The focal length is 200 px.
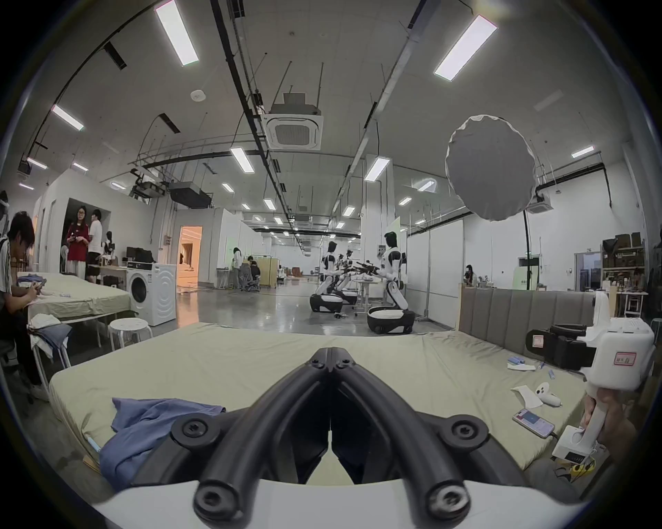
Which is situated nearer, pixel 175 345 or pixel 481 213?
pixel 175 345

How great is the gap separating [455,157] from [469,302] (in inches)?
46.10

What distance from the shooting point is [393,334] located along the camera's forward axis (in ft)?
8.931

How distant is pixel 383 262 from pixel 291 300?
3.612 meters

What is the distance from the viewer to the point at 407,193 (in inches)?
311.62

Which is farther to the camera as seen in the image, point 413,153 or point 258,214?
point 258,214

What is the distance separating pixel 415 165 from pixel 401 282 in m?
5.969

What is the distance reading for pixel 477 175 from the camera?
115.3 cm

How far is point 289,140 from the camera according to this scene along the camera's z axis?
3140 millimetres

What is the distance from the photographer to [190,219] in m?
6.427

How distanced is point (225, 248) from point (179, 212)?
2727 mm

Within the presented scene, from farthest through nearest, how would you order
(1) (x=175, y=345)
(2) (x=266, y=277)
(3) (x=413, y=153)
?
(2) (x=266, y=277) → (3) (x=413, y=153) → (1) (x=175, y=345)

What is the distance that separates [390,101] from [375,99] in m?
0.385

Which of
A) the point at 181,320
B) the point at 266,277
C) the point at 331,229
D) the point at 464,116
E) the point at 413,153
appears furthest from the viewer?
the point at 331,229

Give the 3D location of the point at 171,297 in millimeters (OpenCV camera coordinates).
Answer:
(-2338, 469, 2230)

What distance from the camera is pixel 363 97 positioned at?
3.691 metres

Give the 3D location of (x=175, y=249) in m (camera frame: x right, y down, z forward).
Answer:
(-6.217, -0.625, 6.234)

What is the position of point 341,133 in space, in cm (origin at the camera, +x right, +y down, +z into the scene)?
(33.0, -418.7, 532.0)

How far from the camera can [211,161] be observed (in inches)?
242.27

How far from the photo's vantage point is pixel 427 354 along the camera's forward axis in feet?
2.915

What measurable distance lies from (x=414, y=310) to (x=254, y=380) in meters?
4.134

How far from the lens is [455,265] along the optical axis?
9.061 feet

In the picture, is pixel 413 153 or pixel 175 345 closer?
pixel 175 345
